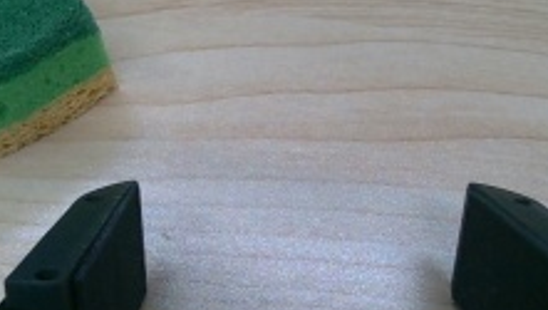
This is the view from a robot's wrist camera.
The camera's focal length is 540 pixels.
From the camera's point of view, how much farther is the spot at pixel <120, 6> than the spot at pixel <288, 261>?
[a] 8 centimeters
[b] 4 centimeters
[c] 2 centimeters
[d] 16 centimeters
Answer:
[b]
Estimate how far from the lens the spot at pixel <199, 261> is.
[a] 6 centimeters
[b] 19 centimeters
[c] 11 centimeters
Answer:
[c]
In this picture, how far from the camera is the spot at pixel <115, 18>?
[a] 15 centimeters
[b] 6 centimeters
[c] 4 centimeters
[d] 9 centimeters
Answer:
[a]
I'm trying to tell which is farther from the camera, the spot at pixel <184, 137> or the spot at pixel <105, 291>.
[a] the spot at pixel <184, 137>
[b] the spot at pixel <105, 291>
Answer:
[a]
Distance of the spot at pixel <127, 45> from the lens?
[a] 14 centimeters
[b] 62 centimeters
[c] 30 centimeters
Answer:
[a]
